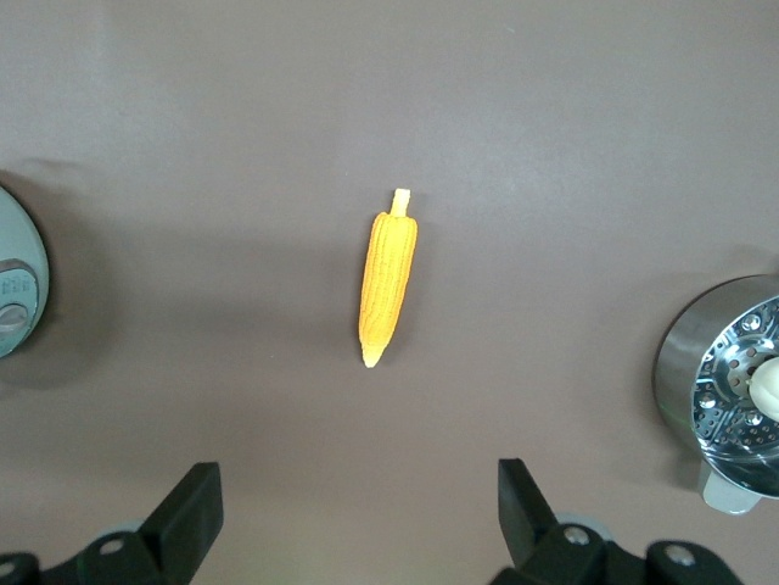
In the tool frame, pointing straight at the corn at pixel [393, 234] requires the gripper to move up.
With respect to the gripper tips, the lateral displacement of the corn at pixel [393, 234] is 1.5 centimeters right.
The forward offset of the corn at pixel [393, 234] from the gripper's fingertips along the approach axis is 35.6 centimeters.
